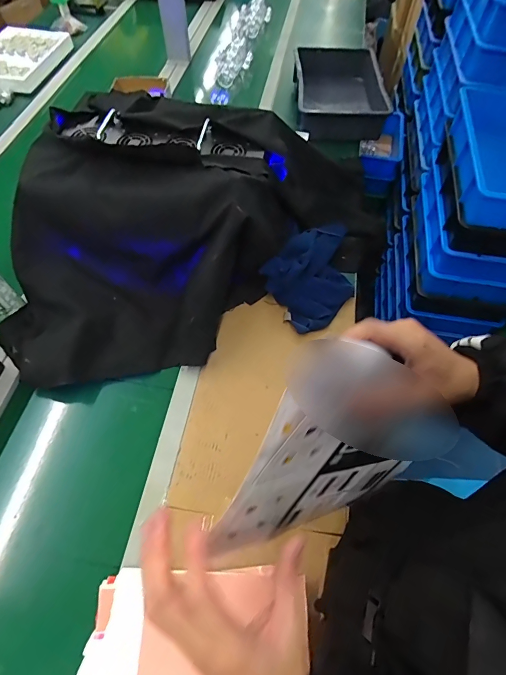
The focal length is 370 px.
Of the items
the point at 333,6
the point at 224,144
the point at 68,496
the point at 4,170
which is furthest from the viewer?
the point at 333,6

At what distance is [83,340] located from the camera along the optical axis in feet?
2.211

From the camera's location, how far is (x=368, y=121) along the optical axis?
1061mm

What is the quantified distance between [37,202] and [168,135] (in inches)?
11.98

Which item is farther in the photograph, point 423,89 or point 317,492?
point 423,89

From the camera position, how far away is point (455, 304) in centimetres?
99.7

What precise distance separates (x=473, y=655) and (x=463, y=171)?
861 mm

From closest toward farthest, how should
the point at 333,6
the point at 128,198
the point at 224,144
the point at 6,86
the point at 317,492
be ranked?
the point at 317,492
the point at 128,198
the point at 224,144
the point at 6,86
the point at 333,6

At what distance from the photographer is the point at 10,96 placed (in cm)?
121.4

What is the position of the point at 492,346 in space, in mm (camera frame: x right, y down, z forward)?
(231, 9, 351)

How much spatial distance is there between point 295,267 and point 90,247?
1.329 ft

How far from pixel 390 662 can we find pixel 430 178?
42.67 inches

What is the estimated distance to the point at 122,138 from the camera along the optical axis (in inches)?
31.16

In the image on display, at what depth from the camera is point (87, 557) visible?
56.7 cm

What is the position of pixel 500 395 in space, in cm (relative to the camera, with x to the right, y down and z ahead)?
(21.7, 5.1, 31.8)

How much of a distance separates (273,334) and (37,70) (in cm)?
124.7

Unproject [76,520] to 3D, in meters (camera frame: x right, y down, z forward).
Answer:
(-0.280, 0.292, 0.583)

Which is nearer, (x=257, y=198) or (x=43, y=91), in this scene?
(x=257, y=198)

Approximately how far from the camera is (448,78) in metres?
0.972

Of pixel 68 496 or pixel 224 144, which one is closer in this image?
pixel 68 496

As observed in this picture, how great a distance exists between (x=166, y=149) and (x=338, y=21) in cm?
161.3

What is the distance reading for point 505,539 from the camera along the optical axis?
0.897 ft

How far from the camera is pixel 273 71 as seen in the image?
1.329 m
